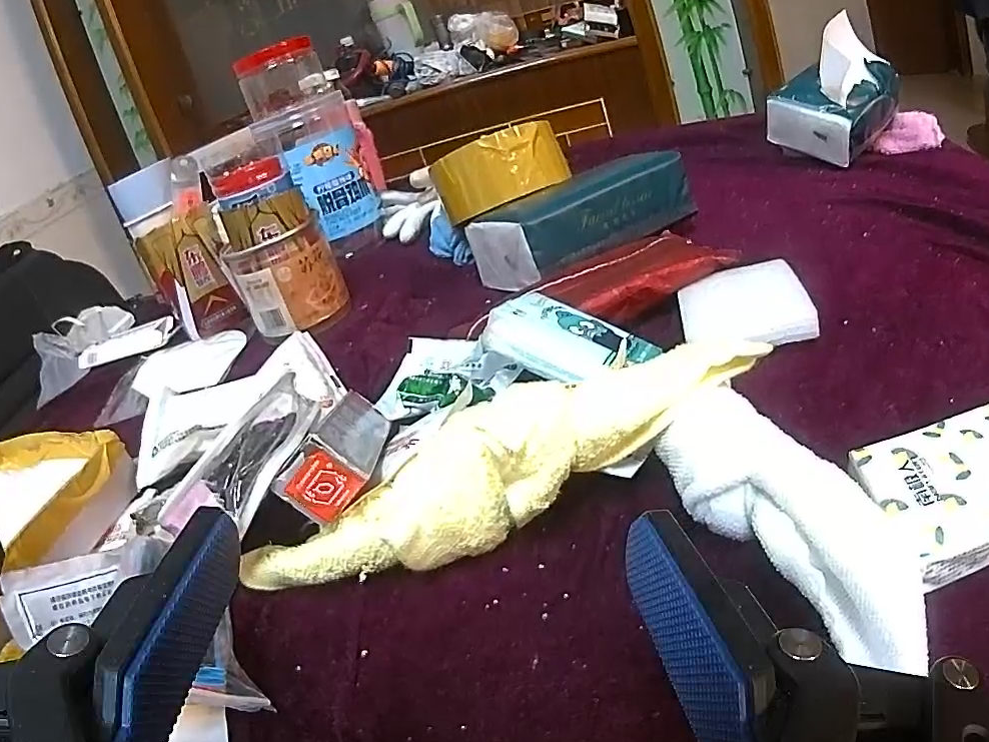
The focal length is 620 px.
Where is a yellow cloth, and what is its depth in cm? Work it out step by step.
Position in the image: (497, 464)
Edge pixels: (467, 408), (538, 514)
Apparent size = √((538 − 467)² + (514 − 408)²) = 128 px
Actual size ≈ 4.5 cm
Depth = focal length × actual size / apparent size = 620 × 4.5 / 128 = 21.8 cm
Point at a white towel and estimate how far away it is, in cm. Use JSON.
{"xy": [741, 478], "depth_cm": 17.8}
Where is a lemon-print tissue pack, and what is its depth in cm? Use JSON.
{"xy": [925, 482], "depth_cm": 15.1}
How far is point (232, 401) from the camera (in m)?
0.322
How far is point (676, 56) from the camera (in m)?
1.102
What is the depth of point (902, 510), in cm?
14.8
